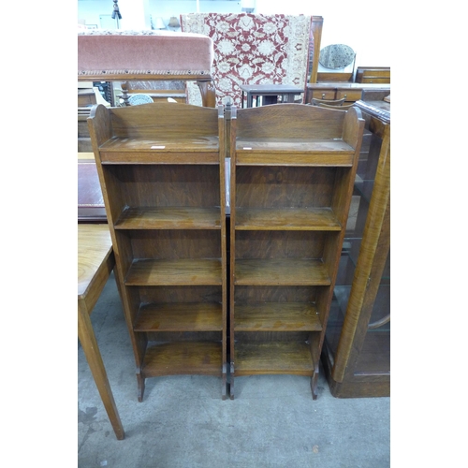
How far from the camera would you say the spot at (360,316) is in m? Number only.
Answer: 1.69
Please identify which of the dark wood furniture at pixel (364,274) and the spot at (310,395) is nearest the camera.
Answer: dark wood furniture at pixel (364,274)
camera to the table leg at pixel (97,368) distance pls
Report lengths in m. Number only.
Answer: 1.51
